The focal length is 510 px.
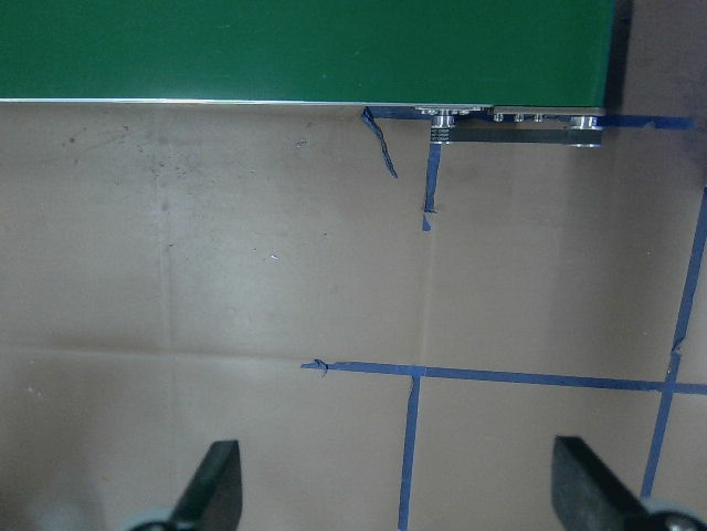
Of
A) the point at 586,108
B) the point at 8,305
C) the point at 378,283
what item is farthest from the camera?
the point at 8,305

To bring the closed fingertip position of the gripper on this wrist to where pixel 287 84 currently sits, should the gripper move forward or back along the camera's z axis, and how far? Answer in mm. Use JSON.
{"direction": "forward", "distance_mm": 217}

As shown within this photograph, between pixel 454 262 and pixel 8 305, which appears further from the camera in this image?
pixel 8 305

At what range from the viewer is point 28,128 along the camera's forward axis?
1.546ft

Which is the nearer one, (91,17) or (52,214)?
(91,17)

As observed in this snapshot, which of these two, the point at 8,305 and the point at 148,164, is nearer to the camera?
the point at 148,164

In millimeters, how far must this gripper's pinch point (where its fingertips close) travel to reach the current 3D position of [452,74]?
291

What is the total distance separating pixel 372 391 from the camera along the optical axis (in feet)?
1.67

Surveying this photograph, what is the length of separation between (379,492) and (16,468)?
0.40 m

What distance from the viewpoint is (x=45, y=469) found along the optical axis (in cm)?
55.9

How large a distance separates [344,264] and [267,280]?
7.5cm

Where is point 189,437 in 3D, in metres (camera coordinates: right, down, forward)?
(-0.174, 0.179, 0.537)

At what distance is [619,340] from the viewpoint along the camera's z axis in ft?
1.57

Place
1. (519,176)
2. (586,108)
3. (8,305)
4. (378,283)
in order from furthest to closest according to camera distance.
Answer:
(8,305)
(378,283)
(519,176)
(586,108)

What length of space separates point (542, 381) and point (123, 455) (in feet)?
1.45

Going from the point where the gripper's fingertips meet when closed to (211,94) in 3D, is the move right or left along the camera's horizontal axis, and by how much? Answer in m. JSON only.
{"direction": "left", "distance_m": 0.119}

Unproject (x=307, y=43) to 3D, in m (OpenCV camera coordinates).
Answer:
(-0.035, -0.160, 0.371)

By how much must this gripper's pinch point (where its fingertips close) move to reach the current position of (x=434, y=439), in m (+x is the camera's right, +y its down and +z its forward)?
(0.068, 0.117, 0.357)

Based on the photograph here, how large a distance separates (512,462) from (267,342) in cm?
27.3

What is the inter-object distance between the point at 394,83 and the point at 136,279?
0.31 m

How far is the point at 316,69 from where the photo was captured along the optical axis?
0.37 meters

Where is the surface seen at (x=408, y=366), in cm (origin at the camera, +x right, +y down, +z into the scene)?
(5.1, 9.8, 50.1)

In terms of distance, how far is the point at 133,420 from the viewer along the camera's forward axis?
0.54 m

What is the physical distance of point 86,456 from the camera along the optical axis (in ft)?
1.81

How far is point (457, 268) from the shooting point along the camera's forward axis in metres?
0.47

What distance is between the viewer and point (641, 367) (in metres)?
0.48

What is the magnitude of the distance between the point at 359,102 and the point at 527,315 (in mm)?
252
